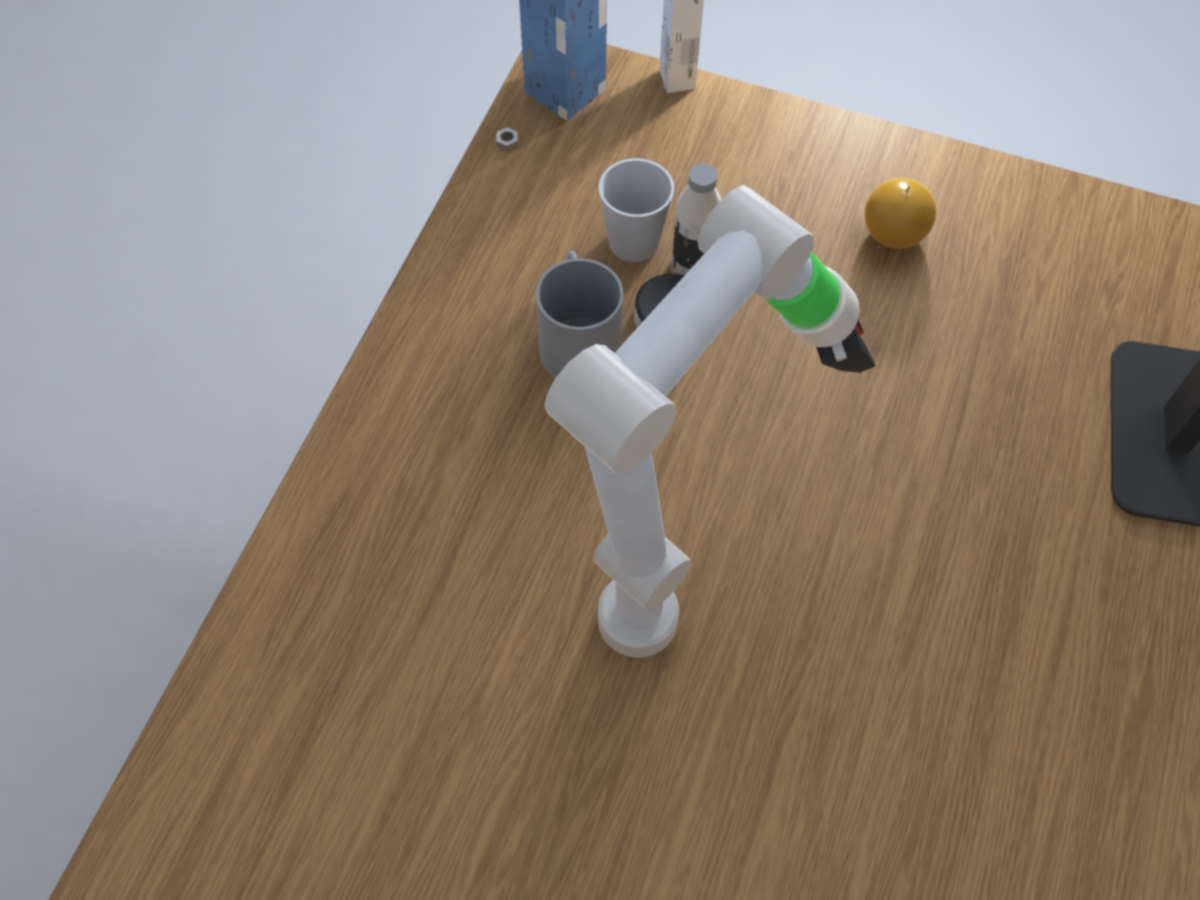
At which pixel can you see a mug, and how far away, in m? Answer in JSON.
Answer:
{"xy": [577, 305], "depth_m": 1.445}

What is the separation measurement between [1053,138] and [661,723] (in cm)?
167.9

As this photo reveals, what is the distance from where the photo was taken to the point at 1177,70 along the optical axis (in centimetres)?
253.4

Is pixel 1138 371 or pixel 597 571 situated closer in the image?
pixel 597 571

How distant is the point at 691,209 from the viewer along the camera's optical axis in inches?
54.71

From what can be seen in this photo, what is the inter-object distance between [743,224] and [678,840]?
22.59 inches

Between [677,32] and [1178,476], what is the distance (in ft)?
2.514

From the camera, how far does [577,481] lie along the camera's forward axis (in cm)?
136.9

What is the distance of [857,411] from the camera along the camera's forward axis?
141.3 centimetres

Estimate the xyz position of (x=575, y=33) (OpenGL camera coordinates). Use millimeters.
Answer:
(-29, 487, -1509)

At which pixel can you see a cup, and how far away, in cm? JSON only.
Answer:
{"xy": [635, 196], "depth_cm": 150.2}

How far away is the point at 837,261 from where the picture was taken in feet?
4.964

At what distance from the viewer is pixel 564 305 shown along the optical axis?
143.9cm

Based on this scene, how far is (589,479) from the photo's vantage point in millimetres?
1370

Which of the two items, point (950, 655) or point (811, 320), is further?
point (950, 655)

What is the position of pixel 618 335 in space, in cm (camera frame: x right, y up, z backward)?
(2.0, 12.3, -138.8)

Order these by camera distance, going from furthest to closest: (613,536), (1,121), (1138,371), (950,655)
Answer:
(1,121) > (1138,371) > (950,655) > (613,536)

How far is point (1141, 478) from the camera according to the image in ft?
4.473

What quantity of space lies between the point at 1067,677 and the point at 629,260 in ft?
2.167
